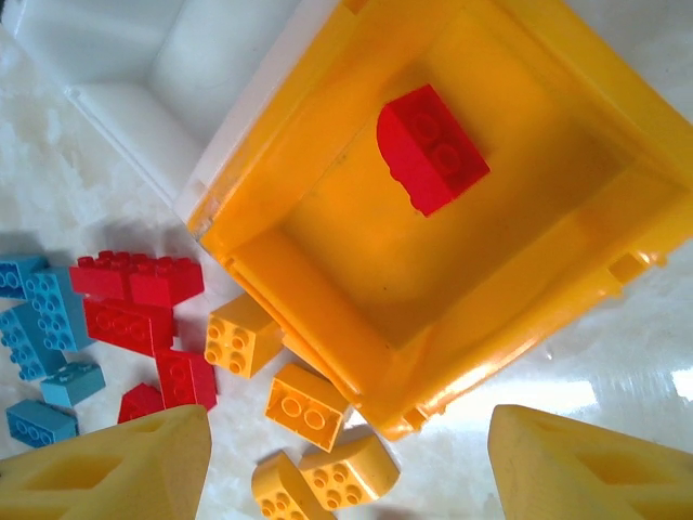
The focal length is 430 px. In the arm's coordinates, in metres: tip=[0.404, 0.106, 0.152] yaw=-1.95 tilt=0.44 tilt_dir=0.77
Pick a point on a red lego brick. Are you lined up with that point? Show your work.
Red lego brick: at (431, 157)
Where the gripper would land: (455, 266)
Gap right in the picture ≈ -0.008 m
Gap up in the picture ≈ 0.054 m
Picture right, in the arm's axes = (cos(yaw), sin(yaw)) = (cos(-1.95), sin(-1.95)) = (-0.370, -0.929)
Picture up, in the arm's axes = (-sin(yaw), cos(yaw)) = (0.929, -0.370)
Move = gap right × picture right + gap up × picture up = -0.008 × (-0.370, -0.929) + 0.054 × (0.929, -0.370) = (0.053, -0.013) m
Goal = tip + move = (0.404, 0.106) + (0.053, -0.013) = (0.457, 0.093) m
Length of the move = √(0.053² + (-0.013)²) = 0.055 m
Lined up (within 0.02 m)? 0.055 ≥ 0.02, so no
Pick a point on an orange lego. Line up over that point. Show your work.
Orange lego: at (304, 403)
Where the gripper would land: (455, 266)
Gap right in the picture ≈ -0.081 m
Gap up in the picture ≈ -0.089 m
Picture right, in the arm's axes = (cos(yaw), sin(yaw)) = (cos(-1.95), sin(-1.95)) = (-0.370, -0.929)
Picture up, in the arm's axes = (-sin(yaw), cos(yaw)) = (0.929, -0.370)
Move = gap right × picture right + gap up × picture up = -0.081 × (-0.370, -0.929) + (-0.089) × (0.929, -0.370) = (-0.053, 0.108) m
Goal = tip + move = (0.404, 0.106) + (-0.053, 0.108) = (0.351, 0.214) m
Length of the move = √((-0.053)² + 0.108²) = 0.120 m
Lined up already (within 0.02 m)? 0.120 ≥ 0.02, so no
